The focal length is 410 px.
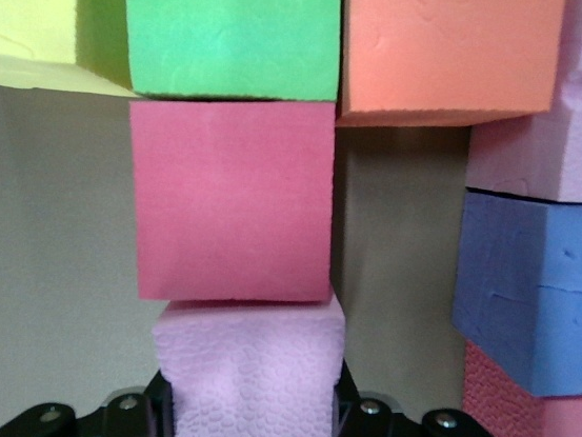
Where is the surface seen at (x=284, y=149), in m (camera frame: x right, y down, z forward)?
(-0.002, -0.020, 0.117)

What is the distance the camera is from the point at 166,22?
0.111 meters

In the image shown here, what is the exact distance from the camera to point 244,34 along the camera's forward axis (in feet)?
0.366

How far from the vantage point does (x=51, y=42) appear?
113 millimetres

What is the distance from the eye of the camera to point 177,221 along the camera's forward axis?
0.119 metres

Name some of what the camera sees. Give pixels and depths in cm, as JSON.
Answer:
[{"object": "pale pink foam cube", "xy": [248, 392], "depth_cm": 12.3}, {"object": "blue-purple foam cube", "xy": [539, 285], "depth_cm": 12.7}]

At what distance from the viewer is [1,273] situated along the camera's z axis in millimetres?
182

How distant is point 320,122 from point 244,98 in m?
0.023

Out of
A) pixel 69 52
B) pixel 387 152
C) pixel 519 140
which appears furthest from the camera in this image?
pixel 387 152

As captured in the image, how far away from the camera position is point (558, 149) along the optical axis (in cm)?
12.1

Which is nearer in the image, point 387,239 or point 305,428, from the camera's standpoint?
point 305,428

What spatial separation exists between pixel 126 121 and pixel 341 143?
0.093 metres

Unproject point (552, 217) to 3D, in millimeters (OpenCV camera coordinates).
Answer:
(79, 0, 124)

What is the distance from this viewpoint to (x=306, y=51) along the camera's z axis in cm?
11.3

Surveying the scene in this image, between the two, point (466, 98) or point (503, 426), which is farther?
point (503, 426)

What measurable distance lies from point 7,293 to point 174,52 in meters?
0.145

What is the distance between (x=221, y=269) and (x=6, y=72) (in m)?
0.102

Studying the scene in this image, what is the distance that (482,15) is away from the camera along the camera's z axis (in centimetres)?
11.3
